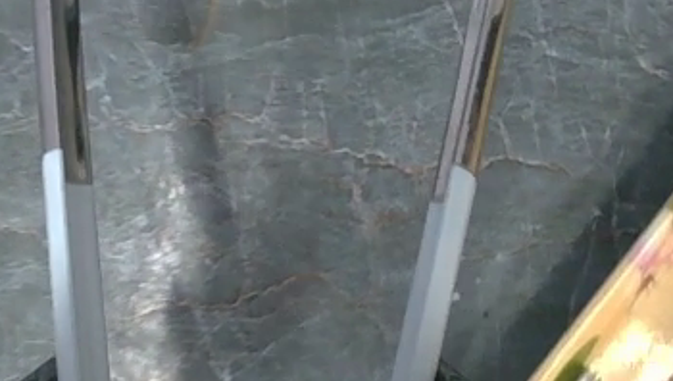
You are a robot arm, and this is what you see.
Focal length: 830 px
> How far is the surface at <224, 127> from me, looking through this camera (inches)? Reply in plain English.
Looks like 7.1 inches.
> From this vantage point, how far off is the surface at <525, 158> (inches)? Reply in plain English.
Depth: 7.1 inches.
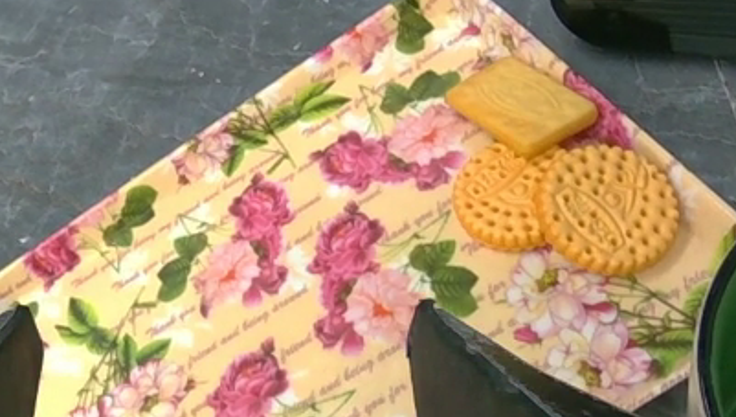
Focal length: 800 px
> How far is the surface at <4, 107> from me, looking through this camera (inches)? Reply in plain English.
Looks like 18.5 inches.
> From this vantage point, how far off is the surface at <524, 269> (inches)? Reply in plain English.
Depth: 12.3 inches.
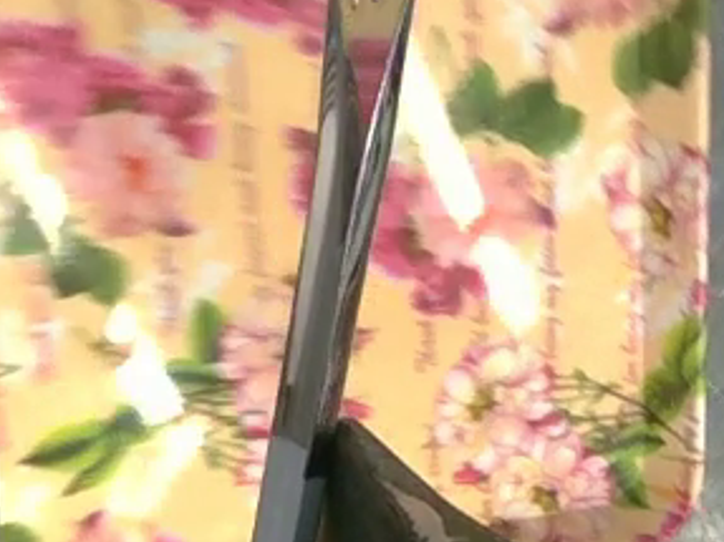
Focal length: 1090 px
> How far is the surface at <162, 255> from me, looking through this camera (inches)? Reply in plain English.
Looks like 10.9 inches.
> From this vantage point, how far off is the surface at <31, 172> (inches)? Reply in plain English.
Depth: 10.4 inches.
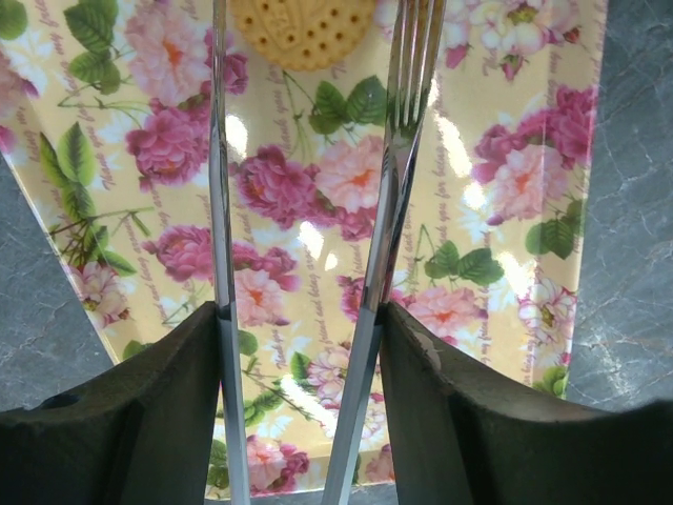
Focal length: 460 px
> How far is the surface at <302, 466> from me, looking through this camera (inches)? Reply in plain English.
Looks like 10.5 inches.
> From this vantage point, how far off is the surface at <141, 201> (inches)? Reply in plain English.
Depth: 7.3 inches.
